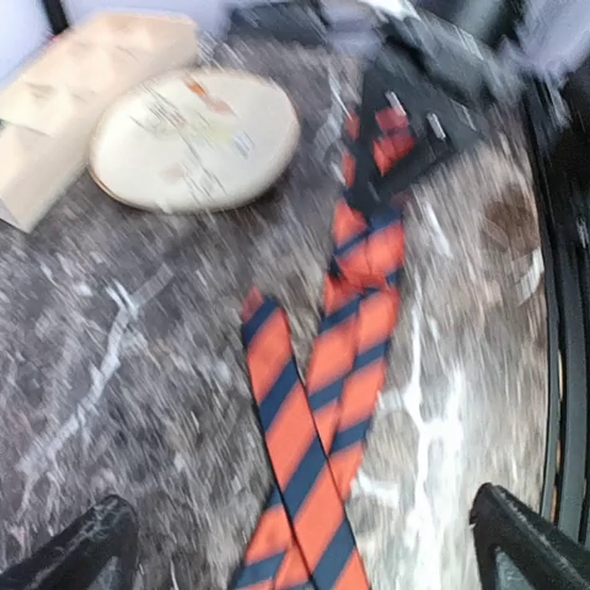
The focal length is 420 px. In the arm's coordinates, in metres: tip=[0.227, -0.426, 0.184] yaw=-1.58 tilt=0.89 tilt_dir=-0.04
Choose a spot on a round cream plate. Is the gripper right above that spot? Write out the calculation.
Round cream plate: at (198, 140)
Spot straight below the gripper: (296, 505)
Gap right in the picture ≈ -0.090 m
Gap up in the picture ≈ 0.309 m
Picture right, in the arm's axes = (cos(yaw), sin(yaw)) = (cos(-1.58), sin(-1.58)) = (-0.009, -1.000)
Picture up, in the arm's axes = (-sin(yaw), cos(yaw)) = (1.000, -0.009)
Move = gap right · picture right + gap up · picture up = -0.090 · (-0.009, -1.000) + 0.309 · (1.000, -0.009) = (0.310, 0.087) m
Goal = tip + move = (0.227, -0.426) + (0.310, 0.087) = (0.537, -0.339) m
Distance to move = √(0.310² + 0.087²) = 0.322 m
Lined up (within 0.02 m)? 0.322 ≥ 0.02, so no
